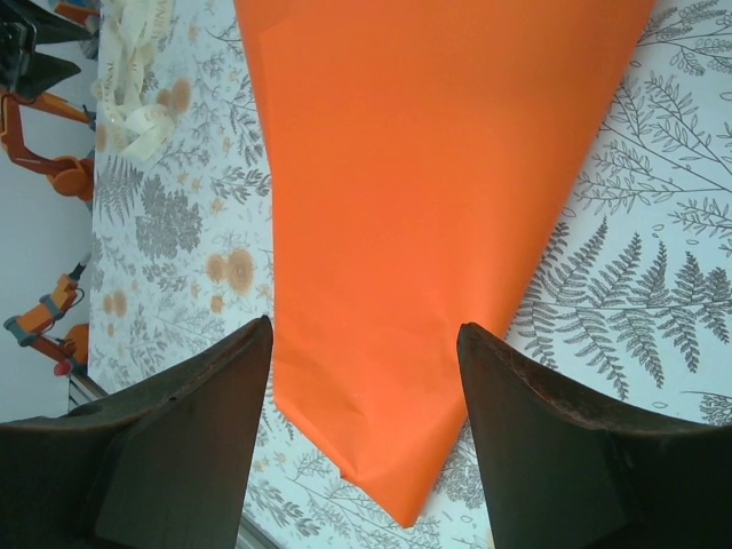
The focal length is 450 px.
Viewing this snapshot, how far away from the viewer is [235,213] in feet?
1.500

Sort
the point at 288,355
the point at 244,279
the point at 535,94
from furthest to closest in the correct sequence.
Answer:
1. the point at 244,279
2. the point at 288,355
3. the point at 535,94

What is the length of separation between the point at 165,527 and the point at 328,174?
10.39 inches

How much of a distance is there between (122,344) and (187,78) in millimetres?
375

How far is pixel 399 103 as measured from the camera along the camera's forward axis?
10.79 inches

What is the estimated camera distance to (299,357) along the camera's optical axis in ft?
1.112

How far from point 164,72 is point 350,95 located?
0.349 metres

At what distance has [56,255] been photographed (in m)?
0.708

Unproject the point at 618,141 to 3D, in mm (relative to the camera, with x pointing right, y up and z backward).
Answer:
(137, 72, -245)

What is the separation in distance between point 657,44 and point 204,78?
419 millimetres

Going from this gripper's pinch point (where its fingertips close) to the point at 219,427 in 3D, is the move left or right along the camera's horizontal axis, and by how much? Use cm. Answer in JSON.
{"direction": "left", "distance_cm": 3.1}

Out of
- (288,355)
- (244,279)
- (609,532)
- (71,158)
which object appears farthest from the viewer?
(71,158)

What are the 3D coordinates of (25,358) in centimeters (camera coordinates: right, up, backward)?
(-54.7, -13.7, -71.0)

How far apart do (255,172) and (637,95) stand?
320 millimetres

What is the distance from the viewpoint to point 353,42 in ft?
0.950

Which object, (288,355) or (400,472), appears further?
(288,355)

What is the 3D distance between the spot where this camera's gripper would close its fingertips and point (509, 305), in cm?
14.1

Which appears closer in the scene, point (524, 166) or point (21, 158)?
point (524, 166)

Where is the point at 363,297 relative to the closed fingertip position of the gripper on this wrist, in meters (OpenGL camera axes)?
(-0.002, 0.002, -0.163)

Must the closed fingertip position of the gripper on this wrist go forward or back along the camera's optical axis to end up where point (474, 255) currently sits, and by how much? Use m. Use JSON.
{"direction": "forward", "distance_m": 0.113}

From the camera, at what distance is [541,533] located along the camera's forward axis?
0.263 feet

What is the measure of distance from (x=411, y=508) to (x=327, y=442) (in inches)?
2.93

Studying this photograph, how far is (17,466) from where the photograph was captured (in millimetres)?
47

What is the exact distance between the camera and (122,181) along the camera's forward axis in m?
0.607

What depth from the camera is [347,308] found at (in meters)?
0.320

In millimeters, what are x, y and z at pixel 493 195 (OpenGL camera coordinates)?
(70, 43, -250)
